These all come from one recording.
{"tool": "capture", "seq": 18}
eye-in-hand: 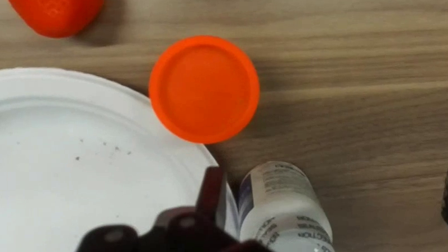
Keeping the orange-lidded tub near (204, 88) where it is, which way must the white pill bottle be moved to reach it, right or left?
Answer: left
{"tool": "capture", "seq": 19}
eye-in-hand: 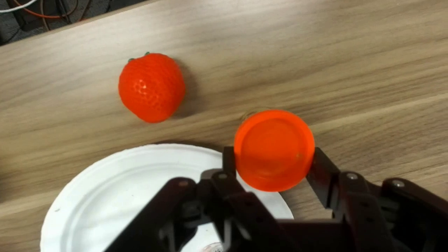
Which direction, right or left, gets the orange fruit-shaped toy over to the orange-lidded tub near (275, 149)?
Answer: right
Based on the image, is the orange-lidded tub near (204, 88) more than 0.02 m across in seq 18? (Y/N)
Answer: Y
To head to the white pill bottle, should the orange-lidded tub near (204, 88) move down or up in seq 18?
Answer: down
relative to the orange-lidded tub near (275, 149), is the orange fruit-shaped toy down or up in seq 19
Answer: up
